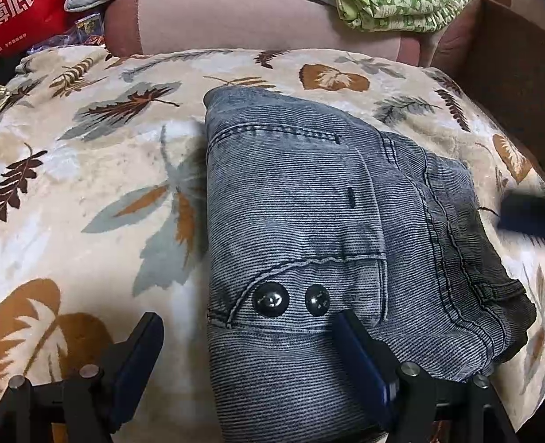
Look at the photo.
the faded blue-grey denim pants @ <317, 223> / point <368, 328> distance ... 2.0 in.
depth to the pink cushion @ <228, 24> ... 18.2 in.
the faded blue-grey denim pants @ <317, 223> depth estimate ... 4.8 in.
